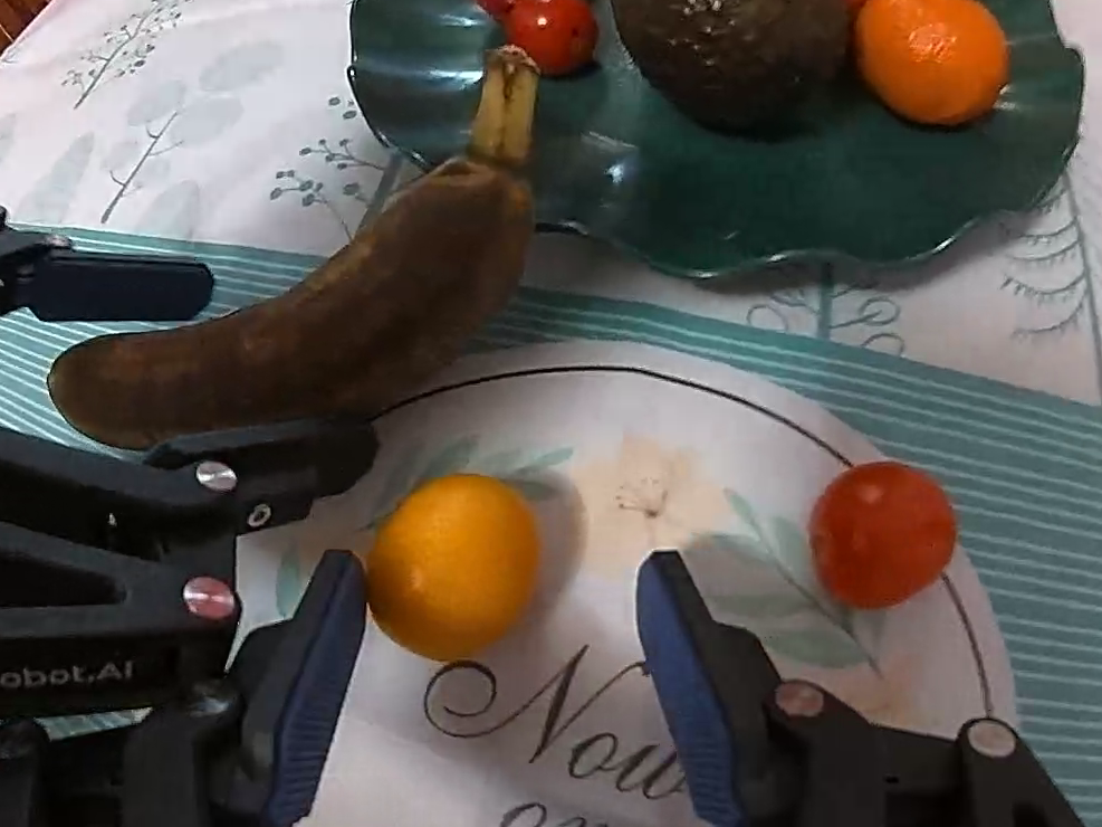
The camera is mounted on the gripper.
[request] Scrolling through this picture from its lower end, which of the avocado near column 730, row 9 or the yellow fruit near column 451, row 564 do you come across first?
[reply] the yellow fruit
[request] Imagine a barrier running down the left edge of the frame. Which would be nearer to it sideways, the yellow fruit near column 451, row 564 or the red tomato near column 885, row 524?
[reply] the yellow fruit
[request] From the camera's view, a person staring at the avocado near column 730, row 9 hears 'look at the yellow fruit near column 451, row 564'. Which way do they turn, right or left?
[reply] left
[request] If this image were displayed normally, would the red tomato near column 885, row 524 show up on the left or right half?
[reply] right
